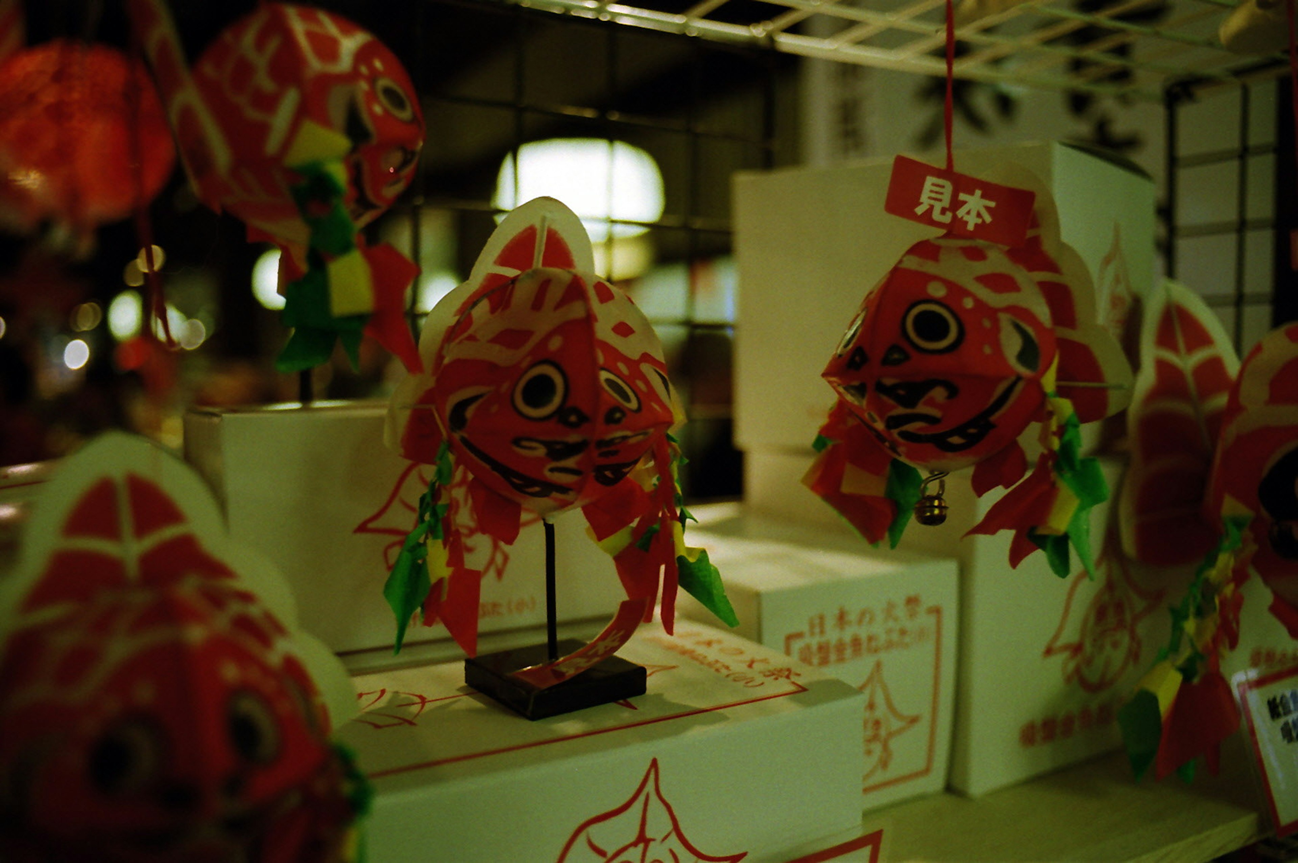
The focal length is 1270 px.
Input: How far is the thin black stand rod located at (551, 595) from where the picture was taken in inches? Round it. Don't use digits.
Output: Twenty-five inches
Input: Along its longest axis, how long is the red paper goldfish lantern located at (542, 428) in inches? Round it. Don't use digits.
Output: Eight inches
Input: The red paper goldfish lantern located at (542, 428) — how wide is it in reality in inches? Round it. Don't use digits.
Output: Five inches
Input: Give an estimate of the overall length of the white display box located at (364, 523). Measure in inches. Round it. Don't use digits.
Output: Nine inches
